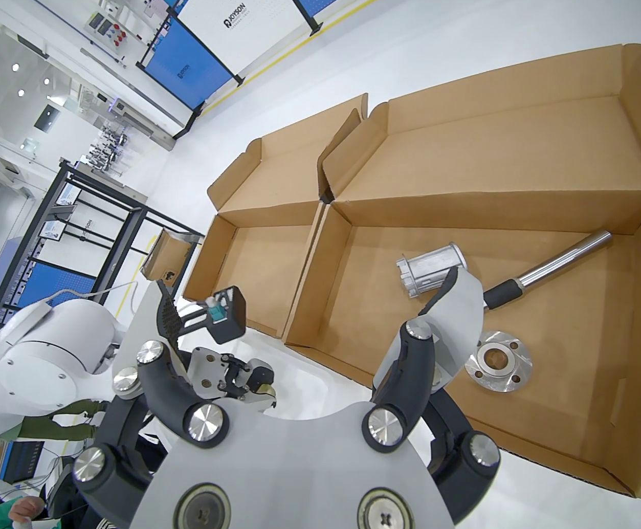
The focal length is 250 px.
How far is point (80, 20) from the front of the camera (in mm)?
2227

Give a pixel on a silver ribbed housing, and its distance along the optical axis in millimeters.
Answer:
(430, 268), 266 millimeters

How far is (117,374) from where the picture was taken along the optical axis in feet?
0.244

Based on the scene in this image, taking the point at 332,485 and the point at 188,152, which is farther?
the point at 188,152

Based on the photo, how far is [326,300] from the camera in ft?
1.228

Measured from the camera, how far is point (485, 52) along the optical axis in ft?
3.750

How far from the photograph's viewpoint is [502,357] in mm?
228

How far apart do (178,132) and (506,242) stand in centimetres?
475.2

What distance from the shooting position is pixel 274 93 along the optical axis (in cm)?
236.5

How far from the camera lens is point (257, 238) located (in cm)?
54.7

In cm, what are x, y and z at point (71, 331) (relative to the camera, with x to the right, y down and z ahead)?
(-25.7, 7.0, 23.0)

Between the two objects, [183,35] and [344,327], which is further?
[183,35]

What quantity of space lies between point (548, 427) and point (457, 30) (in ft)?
6.359

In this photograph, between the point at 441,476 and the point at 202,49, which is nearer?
the point at 441,476

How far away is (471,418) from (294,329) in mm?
215

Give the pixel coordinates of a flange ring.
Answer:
(498, 360)

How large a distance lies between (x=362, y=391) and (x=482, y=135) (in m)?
0.361

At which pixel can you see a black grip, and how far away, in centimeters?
[504,293], 24.6 centimeters

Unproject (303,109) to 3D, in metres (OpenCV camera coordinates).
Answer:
(-0.151, -1.257, 1.922)

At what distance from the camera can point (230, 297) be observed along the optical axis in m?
0.266
